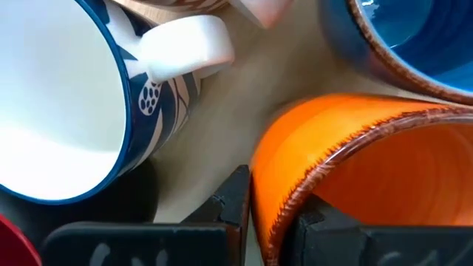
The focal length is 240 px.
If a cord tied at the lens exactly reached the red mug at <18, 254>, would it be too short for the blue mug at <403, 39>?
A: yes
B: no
A
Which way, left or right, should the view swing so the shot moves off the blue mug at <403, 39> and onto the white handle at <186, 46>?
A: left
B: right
A
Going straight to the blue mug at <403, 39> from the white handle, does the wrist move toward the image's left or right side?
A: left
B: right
B
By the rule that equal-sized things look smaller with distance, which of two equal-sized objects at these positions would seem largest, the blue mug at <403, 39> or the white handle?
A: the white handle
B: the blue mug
A
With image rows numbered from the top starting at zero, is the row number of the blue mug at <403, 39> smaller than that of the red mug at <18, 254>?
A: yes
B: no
A
